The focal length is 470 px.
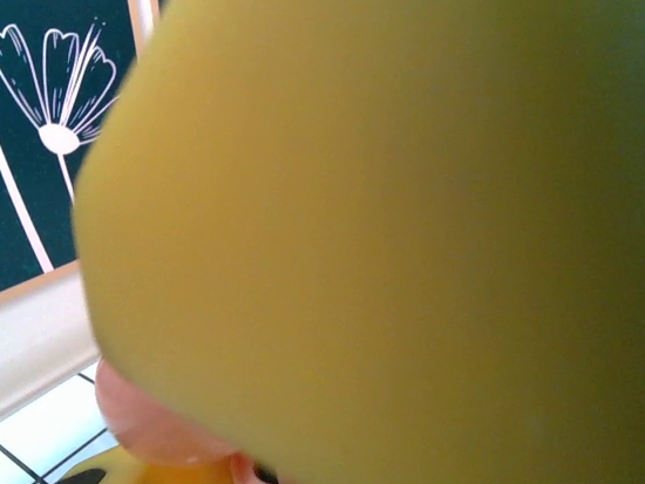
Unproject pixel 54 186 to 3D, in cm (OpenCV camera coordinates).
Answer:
(-28.4, -5.8, 48.4)

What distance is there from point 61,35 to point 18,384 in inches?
14.49

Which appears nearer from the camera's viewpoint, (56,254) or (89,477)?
(89,477)

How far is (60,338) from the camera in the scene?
52.0cm

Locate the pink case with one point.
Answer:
(164, 430)

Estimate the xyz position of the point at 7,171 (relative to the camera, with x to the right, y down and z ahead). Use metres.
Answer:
(-0.306, -0.068, 0.442)

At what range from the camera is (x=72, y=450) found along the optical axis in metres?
0.412

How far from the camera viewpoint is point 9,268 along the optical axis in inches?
18.15

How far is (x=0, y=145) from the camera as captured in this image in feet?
1.418

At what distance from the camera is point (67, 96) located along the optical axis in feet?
1.566

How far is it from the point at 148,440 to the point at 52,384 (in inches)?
21.04

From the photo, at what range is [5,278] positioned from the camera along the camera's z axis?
458mm

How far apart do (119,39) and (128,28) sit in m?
0.018

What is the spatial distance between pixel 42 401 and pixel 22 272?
0.445 feet

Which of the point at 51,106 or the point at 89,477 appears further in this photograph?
the point at 51,106

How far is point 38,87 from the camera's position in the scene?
1.480 ft

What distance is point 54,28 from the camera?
0.454 metres
